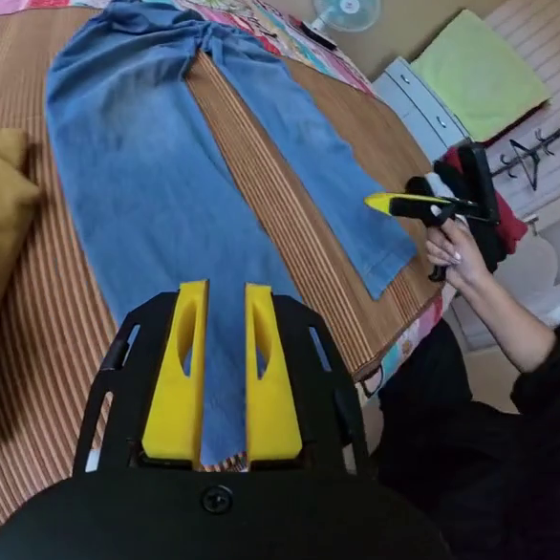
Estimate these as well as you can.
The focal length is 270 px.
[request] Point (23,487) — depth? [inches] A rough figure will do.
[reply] 4 in.
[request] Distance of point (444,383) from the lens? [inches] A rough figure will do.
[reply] 23 in.
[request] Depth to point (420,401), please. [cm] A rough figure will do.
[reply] 57 cm.
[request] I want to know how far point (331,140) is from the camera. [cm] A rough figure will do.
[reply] 55 cm.
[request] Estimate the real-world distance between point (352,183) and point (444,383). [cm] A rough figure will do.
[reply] 51 cm.
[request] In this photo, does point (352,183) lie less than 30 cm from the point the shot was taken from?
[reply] No.
